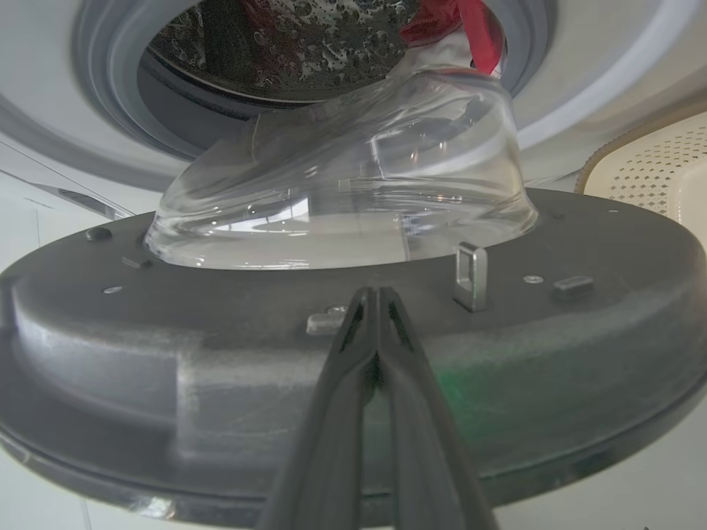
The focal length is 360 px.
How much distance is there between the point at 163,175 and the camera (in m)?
0.358

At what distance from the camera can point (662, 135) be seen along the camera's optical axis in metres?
0.337

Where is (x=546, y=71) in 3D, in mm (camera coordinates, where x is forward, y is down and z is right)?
(268, -140, 140)

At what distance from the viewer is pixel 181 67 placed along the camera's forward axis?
32.8cm

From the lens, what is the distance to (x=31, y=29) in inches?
7.56

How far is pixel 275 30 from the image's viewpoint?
39.8 cm

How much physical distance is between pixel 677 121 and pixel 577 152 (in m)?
0.099

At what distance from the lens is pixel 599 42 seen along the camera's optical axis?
0.231 meters

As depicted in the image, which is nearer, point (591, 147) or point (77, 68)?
point (77, 68)

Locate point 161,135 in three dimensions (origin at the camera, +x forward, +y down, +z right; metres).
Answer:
(0.302, -0.103, -0.154)

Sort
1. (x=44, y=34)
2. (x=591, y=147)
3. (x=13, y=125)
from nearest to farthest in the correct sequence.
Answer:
(x=44, y=34) → (x=13, y=125) → (x=591, y=147)

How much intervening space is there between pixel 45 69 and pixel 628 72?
0.382m

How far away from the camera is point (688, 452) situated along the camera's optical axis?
0.440 metres

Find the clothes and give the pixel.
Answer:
[459, 23]

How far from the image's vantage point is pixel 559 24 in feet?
0.716

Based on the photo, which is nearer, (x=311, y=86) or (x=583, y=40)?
(x=583, y=40)

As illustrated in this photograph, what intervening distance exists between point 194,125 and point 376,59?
215 mm

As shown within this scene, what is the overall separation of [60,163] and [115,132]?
6.0cm

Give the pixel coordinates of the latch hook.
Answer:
(471, 277)
